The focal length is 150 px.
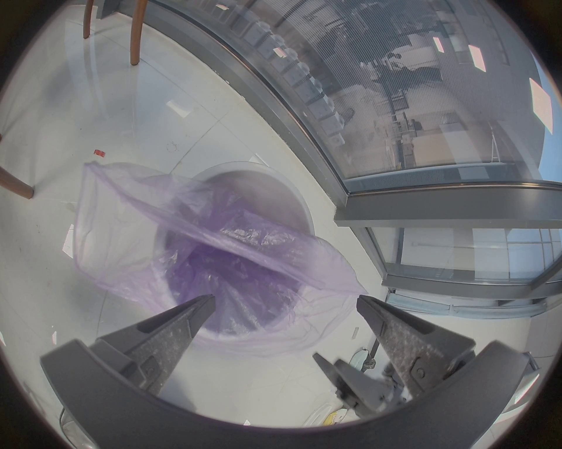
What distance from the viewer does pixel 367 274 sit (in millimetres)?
1199

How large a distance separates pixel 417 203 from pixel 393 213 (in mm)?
115

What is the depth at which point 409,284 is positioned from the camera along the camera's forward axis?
136.1cm

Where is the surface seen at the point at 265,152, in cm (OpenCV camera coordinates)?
(-5.6, -25.3, 50.1)

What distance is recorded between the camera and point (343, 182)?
73.5cm

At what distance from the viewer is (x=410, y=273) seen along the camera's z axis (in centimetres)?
141.1

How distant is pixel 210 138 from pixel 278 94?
33.3 centimetres

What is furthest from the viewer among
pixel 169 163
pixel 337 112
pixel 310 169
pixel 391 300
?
pixel 391 300

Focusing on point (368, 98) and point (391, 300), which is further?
point (391, 300)

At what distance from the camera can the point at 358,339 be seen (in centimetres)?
116.8

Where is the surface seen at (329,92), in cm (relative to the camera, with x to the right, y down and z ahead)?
(16.1, -44.6, 39.6)

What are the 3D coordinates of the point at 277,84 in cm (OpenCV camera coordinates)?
(-1.1, -51.4, 43.5)

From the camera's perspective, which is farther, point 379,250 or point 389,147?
point 379,250

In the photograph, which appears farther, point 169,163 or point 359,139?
point 359,139

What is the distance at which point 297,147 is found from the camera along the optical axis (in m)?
0.57

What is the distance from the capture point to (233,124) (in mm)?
412

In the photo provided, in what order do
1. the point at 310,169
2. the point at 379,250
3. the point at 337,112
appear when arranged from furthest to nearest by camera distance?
the point at 379,250, the point at 310,169, the point at 337,112

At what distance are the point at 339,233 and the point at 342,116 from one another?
1.981 ft

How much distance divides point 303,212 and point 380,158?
0.53 meters

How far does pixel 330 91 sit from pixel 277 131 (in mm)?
241

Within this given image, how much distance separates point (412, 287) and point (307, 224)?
1.94 metres

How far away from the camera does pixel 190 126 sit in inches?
12.78

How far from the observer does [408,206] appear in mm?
523
